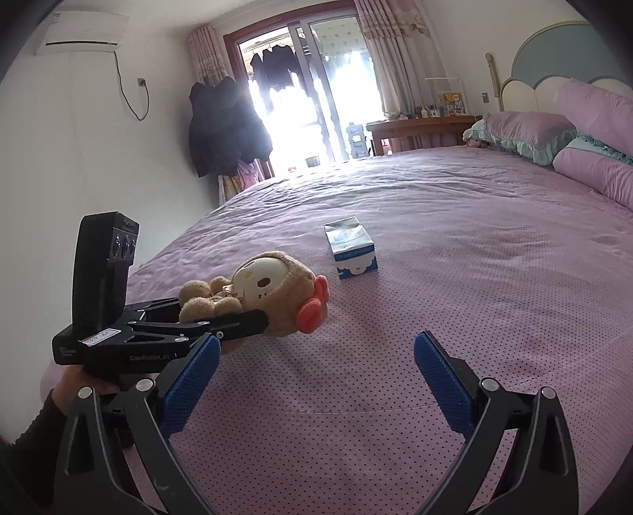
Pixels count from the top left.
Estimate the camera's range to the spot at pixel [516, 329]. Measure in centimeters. 16.1 cm
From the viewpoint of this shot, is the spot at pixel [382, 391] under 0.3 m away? yep
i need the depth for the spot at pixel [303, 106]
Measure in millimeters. 2373 mm
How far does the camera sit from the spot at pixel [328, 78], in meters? 2.057 m
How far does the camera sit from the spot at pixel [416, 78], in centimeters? 171.8 cm
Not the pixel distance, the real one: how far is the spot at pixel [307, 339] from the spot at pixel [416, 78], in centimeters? 263.4 cm
